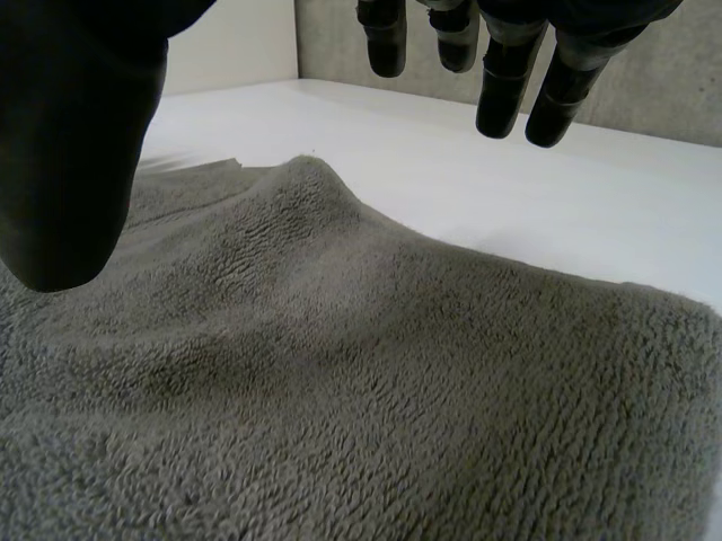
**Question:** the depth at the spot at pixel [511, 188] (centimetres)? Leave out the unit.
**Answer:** 35.8

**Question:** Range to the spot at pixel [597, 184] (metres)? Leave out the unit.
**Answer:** 0.372

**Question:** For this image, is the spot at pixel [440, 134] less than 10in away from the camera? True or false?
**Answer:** false

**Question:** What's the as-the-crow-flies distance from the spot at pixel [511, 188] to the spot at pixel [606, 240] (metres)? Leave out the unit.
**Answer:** 0.094

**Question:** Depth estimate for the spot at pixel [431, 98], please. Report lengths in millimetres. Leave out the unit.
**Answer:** 711

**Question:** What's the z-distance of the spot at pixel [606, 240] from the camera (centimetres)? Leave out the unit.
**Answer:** 28.4

